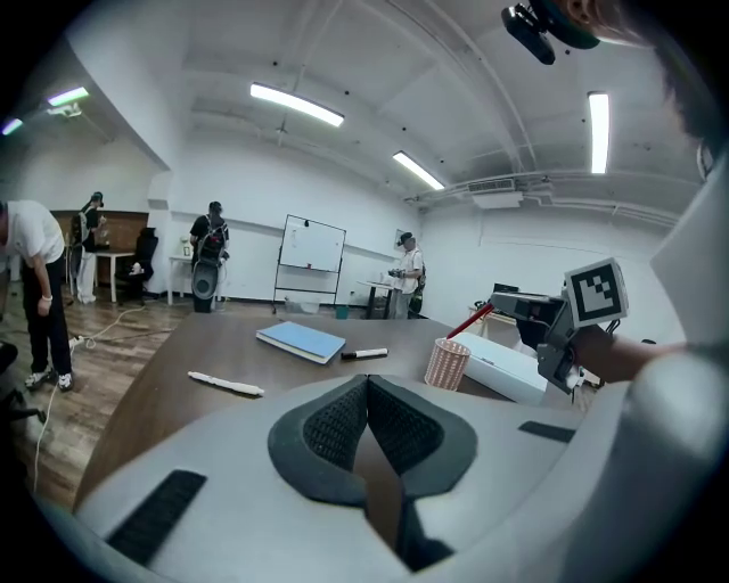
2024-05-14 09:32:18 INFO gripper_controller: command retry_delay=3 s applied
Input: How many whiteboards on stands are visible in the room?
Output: There is one whiteboard on a stand.
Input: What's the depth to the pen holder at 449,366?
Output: 0.32m.
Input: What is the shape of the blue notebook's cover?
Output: Rectangular.
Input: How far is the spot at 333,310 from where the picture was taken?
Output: 3.50m.
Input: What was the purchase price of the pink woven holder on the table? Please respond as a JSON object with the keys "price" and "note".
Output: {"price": null, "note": "The price cannot be determined from the photo."}
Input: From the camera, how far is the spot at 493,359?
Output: 0.40m.
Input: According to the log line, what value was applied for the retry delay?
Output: 3 s
